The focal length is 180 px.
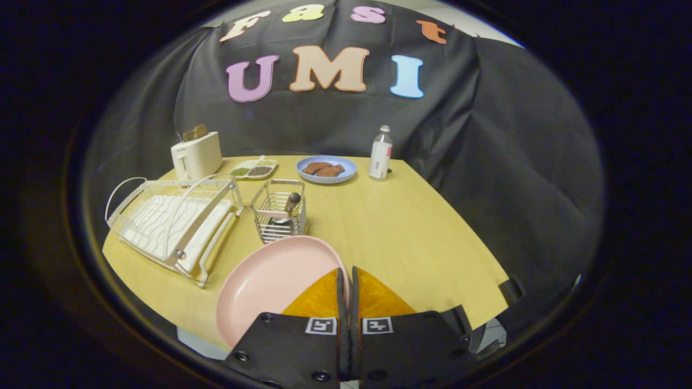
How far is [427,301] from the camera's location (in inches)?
9.18

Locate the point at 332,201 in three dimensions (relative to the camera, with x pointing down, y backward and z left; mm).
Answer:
(1, -470, 44)

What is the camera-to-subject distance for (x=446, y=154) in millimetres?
854

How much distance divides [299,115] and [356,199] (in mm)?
566

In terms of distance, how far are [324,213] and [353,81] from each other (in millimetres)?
693

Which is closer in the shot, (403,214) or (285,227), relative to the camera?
(285,227)

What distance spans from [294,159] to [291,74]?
1.612ft

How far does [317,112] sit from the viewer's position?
71.4 cm

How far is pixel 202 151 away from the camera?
1.370 ft

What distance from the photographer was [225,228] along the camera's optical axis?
1.108 feet

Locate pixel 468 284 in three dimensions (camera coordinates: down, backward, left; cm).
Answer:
(18.8, -25.1, -23.5)

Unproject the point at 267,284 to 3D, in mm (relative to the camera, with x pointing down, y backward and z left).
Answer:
(118, -178, 100)

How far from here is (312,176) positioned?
52.5cm

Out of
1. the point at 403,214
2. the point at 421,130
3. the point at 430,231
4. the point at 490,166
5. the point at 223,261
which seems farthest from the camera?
the point at 421,130

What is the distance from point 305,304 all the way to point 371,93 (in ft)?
2.876

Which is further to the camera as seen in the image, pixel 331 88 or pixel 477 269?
pixel 331 88

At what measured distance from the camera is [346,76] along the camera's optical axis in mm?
611

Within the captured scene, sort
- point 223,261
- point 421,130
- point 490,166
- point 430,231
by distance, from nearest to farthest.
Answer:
point 223,261 < point 430,231 < point 490,166 < point 421,130

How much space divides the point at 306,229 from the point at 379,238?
0.517 feet

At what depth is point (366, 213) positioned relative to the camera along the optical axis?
0.439 m

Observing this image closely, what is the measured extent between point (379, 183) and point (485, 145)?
0.617m

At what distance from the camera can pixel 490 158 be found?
0.611 metres

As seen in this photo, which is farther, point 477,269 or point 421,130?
point 421,130
